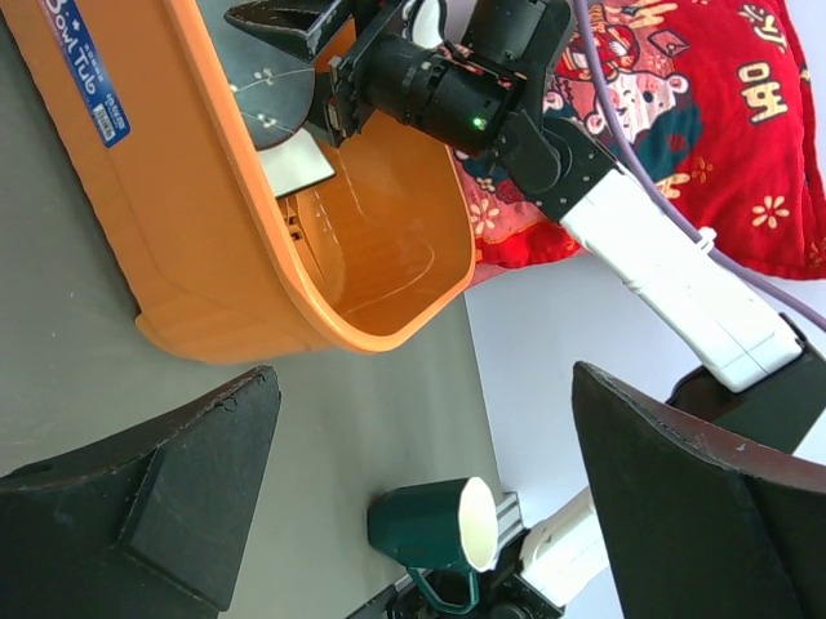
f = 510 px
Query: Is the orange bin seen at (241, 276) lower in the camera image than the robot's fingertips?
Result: no
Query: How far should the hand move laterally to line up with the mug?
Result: right 17 millimetres
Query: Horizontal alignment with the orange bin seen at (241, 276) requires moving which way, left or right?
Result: left
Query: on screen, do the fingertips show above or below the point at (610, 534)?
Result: above
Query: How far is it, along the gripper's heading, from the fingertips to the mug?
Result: 63 millimetres
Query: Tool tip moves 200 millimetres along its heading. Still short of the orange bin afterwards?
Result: no
